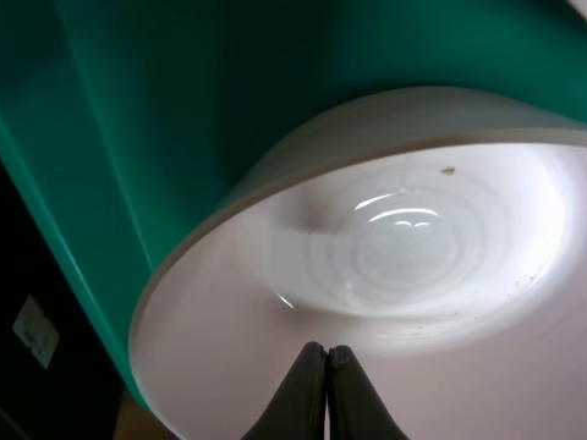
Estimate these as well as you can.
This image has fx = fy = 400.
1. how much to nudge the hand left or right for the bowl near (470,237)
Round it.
Roughly 4 cm to the right for the bowl near (470,237).
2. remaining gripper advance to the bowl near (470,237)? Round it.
Around 3 cm to go.
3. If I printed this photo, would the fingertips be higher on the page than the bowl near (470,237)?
No.
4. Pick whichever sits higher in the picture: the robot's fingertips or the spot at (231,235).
The spot at (231,235) is higher in the picture.
